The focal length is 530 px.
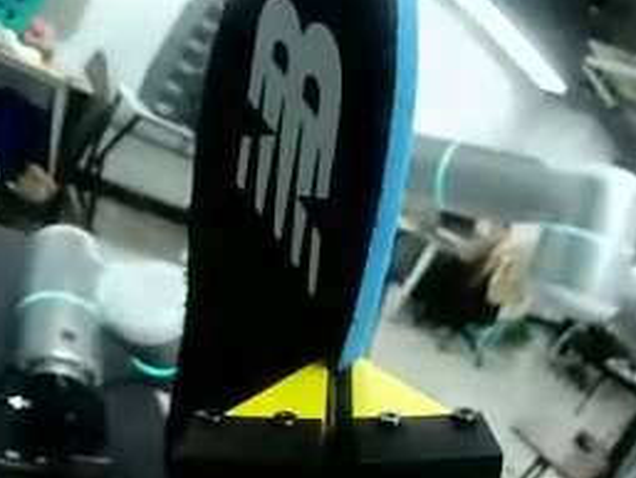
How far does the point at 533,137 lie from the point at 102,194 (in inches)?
159.74

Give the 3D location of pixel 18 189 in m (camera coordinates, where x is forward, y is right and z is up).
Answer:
(2.101, -1.366, 0.180)

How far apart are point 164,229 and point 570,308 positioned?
3066mm

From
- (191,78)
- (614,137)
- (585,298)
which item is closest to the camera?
(585,298)

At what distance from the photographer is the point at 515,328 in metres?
5.020

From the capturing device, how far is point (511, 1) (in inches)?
149.91

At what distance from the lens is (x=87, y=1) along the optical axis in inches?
101.27

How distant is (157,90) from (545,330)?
4569 millimetres

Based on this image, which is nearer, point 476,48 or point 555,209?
point 555,209

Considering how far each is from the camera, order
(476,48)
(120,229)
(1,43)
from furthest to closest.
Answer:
1. (476,48)
2. (120,229)
3. (1,43)

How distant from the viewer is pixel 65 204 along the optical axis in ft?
8.973

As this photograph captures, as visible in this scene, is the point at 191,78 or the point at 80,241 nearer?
the point at 80,241

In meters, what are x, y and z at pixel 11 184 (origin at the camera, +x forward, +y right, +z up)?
(2.114, -1.420, 0.203)

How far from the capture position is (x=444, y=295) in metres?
4.491

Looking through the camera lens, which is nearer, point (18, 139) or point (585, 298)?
point (585, 298)

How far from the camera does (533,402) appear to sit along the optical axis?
13.059 feet

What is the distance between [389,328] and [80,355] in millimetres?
3712

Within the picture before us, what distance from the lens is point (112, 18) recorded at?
2695mm

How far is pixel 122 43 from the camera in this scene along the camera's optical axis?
2799mm

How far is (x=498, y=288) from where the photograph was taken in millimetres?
4207

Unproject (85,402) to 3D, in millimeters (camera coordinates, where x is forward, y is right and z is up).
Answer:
(449, -220, -162)

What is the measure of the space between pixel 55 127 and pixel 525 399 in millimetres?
3908

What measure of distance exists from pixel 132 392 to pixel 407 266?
3.828 m
